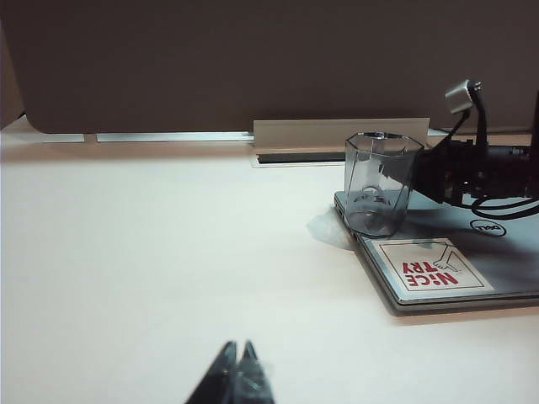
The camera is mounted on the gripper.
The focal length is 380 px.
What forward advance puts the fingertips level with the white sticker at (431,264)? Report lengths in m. 0.253 metres
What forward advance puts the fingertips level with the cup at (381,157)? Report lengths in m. 0.319 metres
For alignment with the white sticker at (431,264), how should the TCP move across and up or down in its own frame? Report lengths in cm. right by 16.7 centimetres and down by 16.8 centimetres
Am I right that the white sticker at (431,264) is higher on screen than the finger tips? yes
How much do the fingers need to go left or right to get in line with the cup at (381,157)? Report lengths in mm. right by 118 millimetres
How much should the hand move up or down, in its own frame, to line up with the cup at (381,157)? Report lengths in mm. down by 77 millimetres
